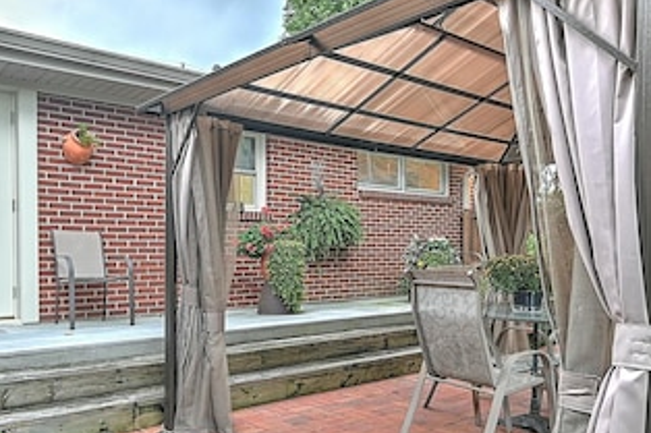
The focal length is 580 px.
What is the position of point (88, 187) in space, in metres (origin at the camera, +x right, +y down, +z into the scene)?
(-2.24, -0.27, 5.34)

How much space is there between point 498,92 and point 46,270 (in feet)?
13.3

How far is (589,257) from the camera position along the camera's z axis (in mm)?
1866

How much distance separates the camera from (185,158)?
3796mm

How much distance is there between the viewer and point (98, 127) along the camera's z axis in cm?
547

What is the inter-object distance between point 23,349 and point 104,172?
2.30 meters

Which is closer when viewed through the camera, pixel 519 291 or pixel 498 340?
pixel 519 291

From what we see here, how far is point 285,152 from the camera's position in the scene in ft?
22.7

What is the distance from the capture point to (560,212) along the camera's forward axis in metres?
2.04

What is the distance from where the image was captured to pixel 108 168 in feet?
18.0

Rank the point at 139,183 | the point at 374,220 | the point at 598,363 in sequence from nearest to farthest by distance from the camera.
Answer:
the point at 598,363 < the point at 139,183 < the point at 374,220

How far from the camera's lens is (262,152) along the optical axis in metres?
6.69

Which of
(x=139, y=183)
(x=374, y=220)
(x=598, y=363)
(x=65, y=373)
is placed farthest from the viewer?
(x=374, y=220)

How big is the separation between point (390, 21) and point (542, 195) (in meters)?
1.02

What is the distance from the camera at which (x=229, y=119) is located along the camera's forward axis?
3.97 metres

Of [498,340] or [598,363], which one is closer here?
[598,363]

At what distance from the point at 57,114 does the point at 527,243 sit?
442 centimetres

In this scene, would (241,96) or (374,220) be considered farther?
(374,220)

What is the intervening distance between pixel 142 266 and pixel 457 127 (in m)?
3.24

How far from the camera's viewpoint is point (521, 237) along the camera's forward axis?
17.5 feet

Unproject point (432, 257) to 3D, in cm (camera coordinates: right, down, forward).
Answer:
(140, 57, 775)

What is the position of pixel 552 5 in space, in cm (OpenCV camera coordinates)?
(73, -68, 197)

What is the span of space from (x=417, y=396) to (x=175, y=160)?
2192 mm
